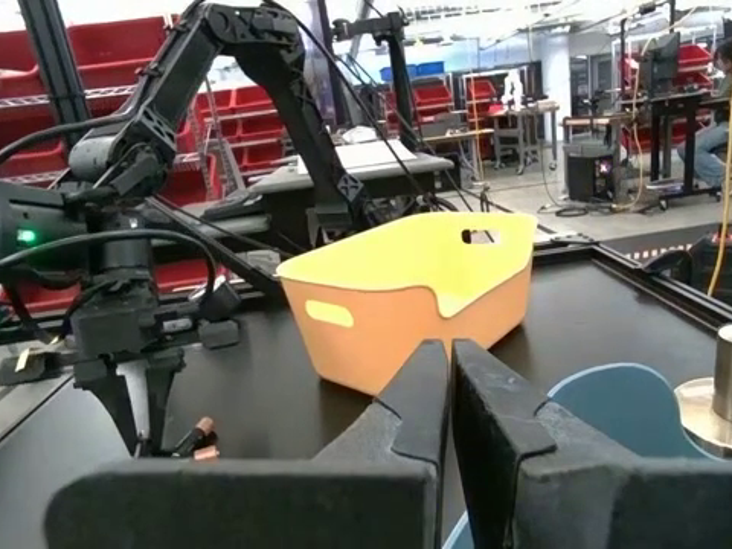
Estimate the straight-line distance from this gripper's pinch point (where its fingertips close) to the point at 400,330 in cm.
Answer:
31.8

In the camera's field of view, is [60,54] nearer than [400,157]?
Yes

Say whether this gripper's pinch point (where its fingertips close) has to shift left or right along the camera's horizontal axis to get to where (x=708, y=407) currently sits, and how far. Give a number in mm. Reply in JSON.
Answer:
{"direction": "right", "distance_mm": 244}

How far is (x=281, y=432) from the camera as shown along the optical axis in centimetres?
44.5

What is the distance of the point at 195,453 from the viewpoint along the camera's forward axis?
1.415 ft

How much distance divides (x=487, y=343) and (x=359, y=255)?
185 millimetres

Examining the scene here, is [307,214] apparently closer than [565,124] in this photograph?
Yes

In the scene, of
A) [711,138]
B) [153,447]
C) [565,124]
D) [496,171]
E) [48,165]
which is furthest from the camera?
[496,171]

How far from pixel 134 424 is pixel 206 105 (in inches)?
98.25

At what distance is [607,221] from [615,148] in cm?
70.2

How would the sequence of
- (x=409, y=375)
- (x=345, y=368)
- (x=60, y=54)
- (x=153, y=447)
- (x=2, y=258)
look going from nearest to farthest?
1. (x=409, y=375)
2. (x=2, y=258)
3. (x=153, y=447)
4. (x=345, y=368)
5. (x=60, y=54)

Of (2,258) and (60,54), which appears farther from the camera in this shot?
(60,54)

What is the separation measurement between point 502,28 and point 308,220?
4.253 metres

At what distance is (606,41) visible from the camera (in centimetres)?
446.8

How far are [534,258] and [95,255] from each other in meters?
0.625

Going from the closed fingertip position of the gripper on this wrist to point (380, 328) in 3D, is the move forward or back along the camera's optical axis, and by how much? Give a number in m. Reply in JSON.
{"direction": "forward", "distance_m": 0.319}

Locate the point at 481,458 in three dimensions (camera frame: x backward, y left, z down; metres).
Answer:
(-0.076, -0.018, 0.029)

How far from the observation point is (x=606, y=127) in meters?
4.049

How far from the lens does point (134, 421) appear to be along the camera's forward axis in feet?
1.392

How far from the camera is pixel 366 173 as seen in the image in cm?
113.4

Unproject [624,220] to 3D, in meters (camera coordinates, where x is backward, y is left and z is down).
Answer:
(-3.556, -1.927, -0.403)

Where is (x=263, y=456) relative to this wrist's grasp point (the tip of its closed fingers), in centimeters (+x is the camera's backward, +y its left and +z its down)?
(-30.7, 10.2, 13.3)

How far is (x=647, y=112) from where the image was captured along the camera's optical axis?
359.7 centimetres

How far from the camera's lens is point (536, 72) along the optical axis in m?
4.575

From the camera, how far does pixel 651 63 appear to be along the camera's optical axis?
3.464 meters

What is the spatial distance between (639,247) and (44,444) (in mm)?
3162

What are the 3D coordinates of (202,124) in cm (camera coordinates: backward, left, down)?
(-250.2, 81.4, -75.0)
